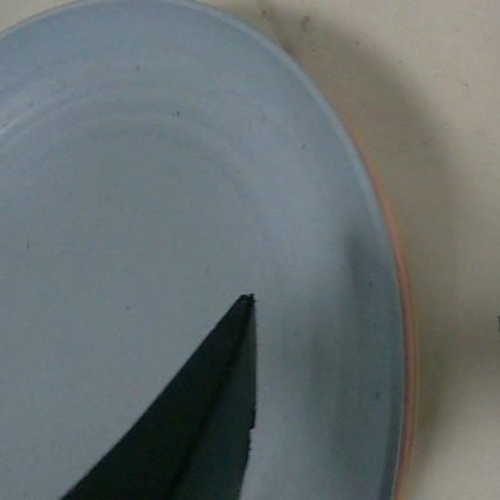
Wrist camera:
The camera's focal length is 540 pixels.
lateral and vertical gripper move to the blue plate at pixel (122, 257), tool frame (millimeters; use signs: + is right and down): (-74, 47)
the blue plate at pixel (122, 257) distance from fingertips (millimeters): 114
